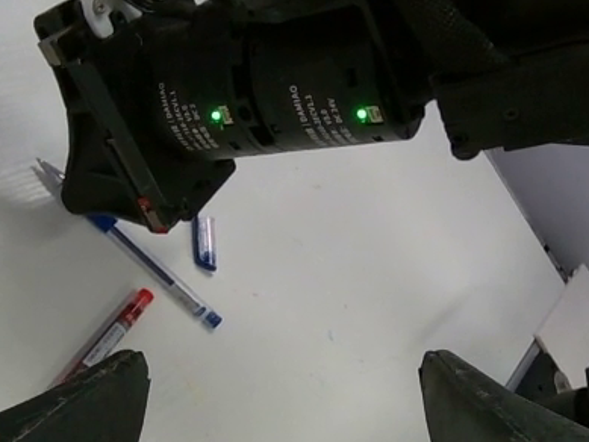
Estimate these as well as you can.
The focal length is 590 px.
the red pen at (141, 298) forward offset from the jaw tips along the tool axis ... 12.6 centimetres
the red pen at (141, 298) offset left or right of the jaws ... left: 8.5 centimetres
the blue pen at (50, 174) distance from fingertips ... 24.1 centimetres
